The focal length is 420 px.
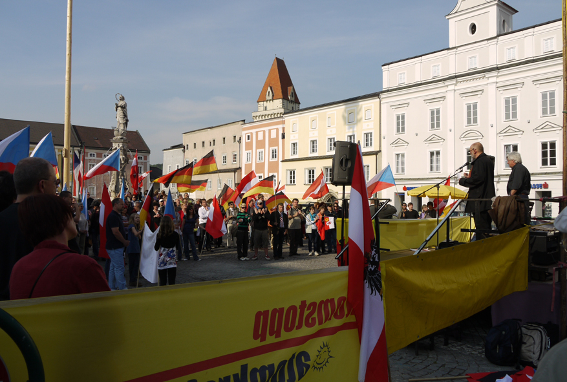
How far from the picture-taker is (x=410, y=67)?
137 ft

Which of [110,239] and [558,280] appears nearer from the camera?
[558,280]

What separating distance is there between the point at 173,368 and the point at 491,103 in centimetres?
3922

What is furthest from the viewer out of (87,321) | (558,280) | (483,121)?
(483,121)

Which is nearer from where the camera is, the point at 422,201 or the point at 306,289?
the point at 306,289

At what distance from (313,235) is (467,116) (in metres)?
26.7

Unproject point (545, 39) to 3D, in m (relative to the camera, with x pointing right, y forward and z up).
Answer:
(20.58, 33.22, 11.89)

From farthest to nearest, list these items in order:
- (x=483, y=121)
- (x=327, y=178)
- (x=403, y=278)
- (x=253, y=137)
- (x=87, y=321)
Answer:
1. (x=253, y=137)
2. (x=327, y=178)
3. (x=483, y=121)
4. (x=403, y=278)
5. (x=87, y=321)

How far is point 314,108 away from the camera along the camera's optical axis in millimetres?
50000

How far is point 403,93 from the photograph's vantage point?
41812 mm

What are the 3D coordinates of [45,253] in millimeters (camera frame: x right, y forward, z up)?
(-1280, 2273, -337)

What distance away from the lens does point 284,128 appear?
5384 centimetres

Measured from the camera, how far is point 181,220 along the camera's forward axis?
15.0 m

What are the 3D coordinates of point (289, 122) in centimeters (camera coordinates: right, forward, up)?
(73, 5297, 859)

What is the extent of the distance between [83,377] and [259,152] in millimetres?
55612

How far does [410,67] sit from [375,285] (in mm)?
41887

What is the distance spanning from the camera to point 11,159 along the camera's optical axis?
25.6ft

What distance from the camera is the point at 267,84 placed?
254 feet

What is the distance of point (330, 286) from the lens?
3.29m

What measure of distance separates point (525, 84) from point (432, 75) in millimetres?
8370

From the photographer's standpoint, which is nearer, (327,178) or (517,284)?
(517,284)

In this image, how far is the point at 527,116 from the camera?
112 feet

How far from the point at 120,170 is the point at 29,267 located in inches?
849
